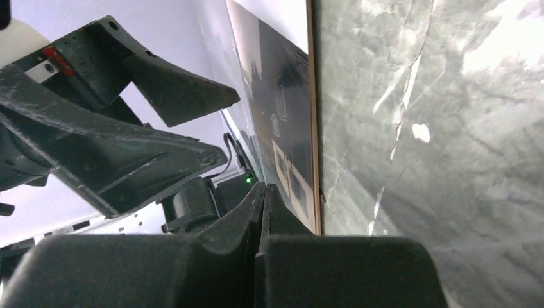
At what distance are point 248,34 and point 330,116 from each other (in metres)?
0.118

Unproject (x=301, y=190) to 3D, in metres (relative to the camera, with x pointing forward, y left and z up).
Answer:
(0.228, -0.020, -0.031)

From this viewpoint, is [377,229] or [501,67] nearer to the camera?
[501,67]

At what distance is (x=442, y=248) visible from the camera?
0.313 ft

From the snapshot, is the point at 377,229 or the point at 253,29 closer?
the point at 377,229

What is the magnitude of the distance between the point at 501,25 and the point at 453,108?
22 mm

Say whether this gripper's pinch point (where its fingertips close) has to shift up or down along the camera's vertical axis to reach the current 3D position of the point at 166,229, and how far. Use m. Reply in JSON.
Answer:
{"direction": "down", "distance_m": 0.091}

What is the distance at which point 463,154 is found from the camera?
0.074 m

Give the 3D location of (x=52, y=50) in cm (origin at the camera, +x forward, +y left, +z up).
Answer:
(17.9, 14.6, 6.7)

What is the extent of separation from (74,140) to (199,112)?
106mm

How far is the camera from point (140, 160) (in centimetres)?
17.4

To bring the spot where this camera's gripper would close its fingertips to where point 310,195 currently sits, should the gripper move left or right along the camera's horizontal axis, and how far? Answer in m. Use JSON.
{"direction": "right", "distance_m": 0.030}

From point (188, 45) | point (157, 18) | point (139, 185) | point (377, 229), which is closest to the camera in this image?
point (377, 229)

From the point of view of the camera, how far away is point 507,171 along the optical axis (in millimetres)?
65

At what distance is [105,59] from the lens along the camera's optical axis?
0.216 meters

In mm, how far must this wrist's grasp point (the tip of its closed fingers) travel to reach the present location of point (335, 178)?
42

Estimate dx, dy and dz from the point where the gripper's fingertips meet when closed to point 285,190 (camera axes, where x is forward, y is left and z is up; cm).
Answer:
(14.1, -1.4, -2.0)

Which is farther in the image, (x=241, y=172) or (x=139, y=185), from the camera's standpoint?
(x=241, y=172)

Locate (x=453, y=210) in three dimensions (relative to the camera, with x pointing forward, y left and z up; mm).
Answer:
(85, -54, -18)

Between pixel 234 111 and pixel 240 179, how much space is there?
110mm

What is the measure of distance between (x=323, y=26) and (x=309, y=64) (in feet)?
0.065

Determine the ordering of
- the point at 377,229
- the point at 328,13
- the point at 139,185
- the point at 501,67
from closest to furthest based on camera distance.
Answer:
the point at 501,67
the point at 328,13
the point at 377,229
the point at 139,185

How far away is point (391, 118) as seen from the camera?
0.319 feet

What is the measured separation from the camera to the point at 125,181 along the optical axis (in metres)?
0.179

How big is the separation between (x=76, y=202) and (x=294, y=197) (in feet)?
2.302

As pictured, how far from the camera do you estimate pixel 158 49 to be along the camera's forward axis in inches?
20.95

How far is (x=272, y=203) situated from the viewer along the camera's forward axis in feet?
0.358
